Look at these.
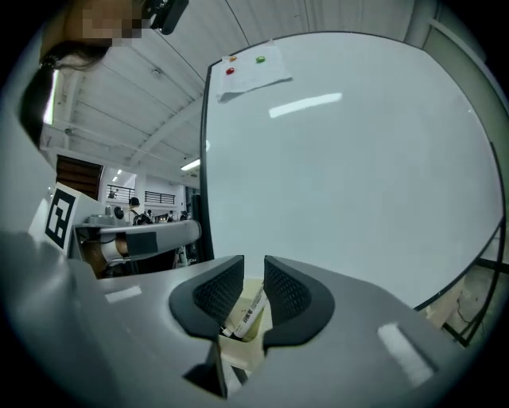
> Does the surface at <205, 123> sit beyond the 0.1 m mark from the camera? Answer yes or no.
yes
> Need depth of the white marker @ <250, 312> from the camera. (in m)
around 0.13 m
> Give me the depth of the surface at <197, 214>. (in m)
around 0.23 m
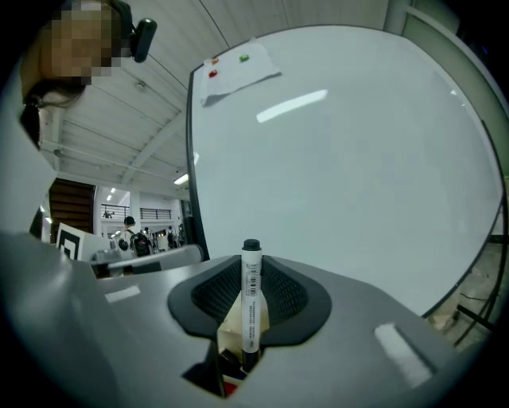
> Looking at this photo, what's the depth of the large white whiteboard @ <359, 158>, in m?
around 0.13 m
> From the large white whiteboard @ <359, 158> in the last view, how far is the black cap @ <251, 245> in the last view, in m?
around 0.17 m
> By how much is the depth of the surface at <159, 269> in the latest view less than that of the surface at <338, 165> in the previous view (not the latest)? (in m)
0.07 m
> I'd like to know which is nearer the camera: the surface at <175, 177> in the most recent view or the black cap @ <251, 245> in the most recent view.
the black cap @ <251, 245> in the most recent view
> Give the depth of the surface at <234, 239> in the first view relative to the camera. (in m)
around 0.21 m
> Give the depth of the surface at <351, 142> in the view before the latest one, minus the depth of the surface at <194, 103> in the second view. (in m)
-0.09 m
